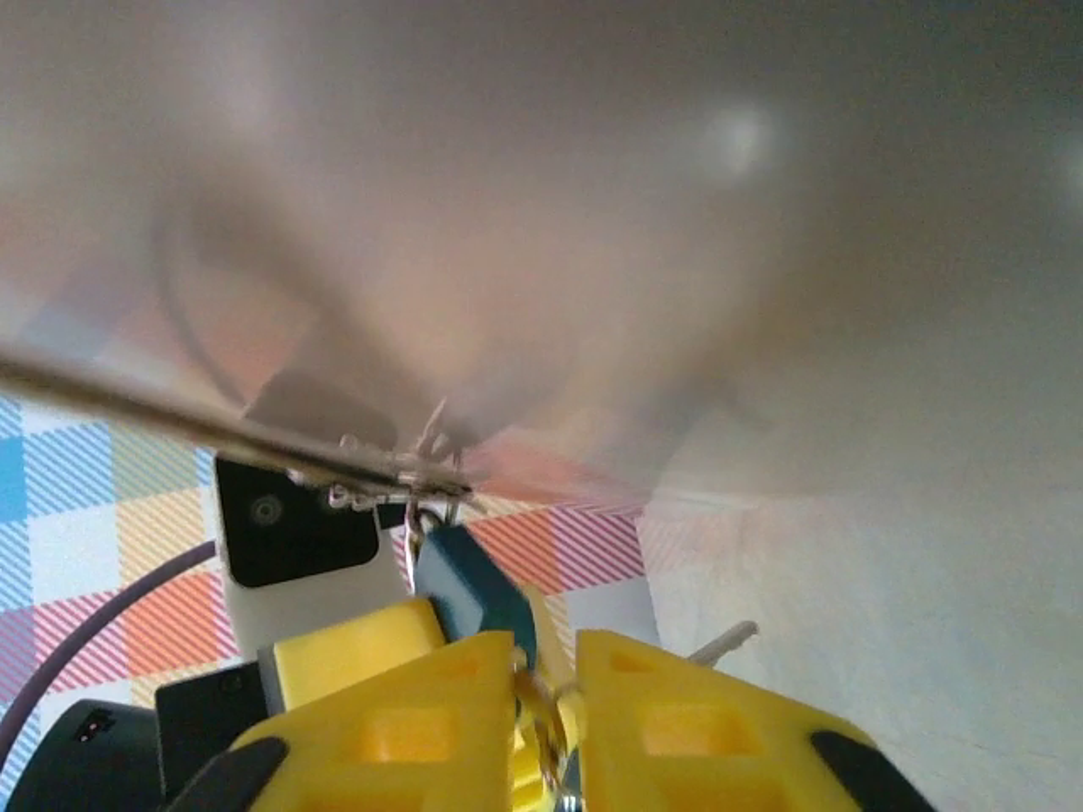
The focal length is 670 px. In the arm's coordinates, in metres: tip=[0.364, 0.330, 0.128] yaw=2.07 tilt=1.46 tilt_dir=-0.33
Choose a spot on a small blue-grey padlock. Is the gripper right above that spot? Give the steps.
Small blue-grey padlock: at (476, 599)
Going straight down, the gripper lands: right of the image
Offset right in the image ≈ -0.011 m
Offset up in the image ≈ -0.007 m
Image right, in the arm's axes = (cos(yaw), sin(yaw)) = (cos(2.07), sin(2.07)) = (-0.479, 0.878)
Image up, in the arm's axes = (-sin(yaw), cos(yaw)) = (-0.878, -0.479)
Move = offset right × image right + offset up × image up = -0.011 × (-0.479, 0.878) + (-0.007) × (-0.878, -0.479) = (0.011, -0.006) m
Target = tip + move = (0.364, 0.330) + (0.011, -0.006) = (0.375, 0.324) m
Distance to move = √(0.011² + (-0.006)²) = 0.013 m
Lined up (within 0.02 m)? 0.013 < 0.02, so yes
